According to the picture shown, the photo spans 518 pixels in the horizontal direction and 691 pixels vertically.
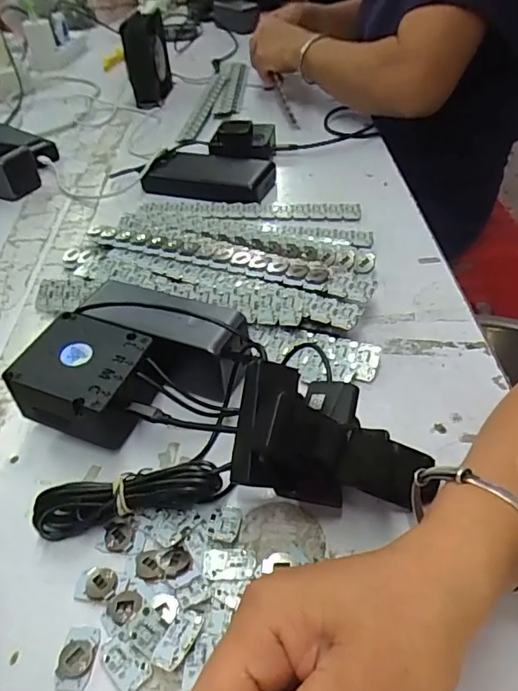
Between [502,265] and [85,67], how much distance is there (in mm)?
1097

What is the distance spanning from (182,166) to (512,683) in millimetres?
606

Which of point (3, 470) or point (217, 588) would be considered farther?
point (3, 470)

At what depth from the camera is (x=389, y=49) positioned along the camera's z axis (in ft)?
2.12

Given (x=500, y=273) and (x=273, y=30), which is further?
(x=500, y=273)

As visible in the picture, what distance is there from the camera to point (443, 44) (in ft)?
2.11

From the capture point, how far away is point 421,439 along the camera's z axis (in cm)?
34.6

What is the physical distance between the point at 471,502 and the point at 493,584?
39 millimetres

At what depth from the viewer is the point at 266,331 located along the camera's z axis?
0.41m

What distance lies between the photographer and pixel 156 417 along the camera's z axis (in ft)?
1.10

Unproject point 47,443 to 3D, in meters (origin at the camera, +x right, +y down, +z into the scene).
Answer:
(-0.153, 0.071, 0.366)

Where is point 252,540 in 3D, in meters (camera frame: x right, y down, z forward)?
(-0.004, 0.117, 0.298)

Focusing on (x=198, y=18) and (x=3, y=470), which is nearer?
(x=3, y=470)

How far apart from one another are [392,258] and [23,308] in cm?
35.6

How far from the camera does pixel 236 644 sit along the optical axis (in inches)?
6.64

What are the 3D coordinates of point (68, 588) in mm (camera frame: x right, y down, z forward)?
(-110, 141, 285)

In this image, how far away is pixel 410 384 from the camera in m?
0.39

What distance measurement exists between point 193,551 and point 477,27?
704mm

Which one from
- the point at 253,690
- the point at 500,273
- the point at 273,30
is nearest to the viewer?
the point at 253,690

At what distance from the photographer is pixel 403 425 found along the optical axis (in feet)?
1.17

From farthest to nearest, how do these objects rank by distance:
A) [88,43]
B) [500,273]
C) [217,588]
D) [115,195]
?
[88,43]
[500,273]
[115,195]
[217,588]

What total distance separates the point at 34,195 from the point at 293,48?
435 mm

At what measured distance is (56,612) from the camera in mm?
276
